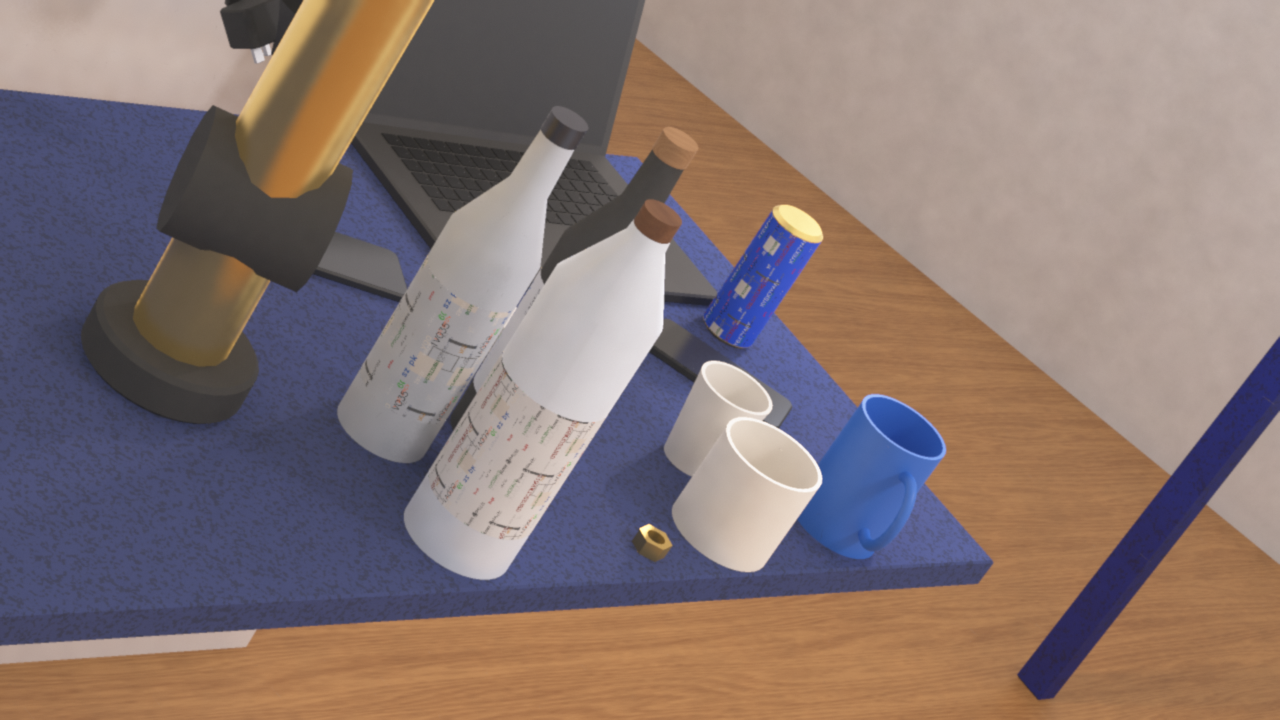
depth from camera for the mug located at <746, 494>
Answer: 2.24 m.
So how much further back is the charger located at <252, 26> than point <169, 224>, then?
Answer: 0.36 m.
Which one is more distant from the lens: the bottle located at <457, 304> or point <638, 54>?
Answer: Point <638, 54>.
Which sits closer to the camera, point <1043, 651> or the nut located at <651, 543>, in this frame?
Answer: The nut located at <651, 543>.
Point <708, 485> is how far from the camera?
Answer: 2.26 m.
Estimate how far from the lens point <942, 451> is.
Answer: 2.38 m.
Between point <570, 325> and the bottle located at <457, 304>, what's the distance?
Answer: 0.14 m.
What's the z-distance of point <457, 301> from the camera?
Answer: 2.07 m.
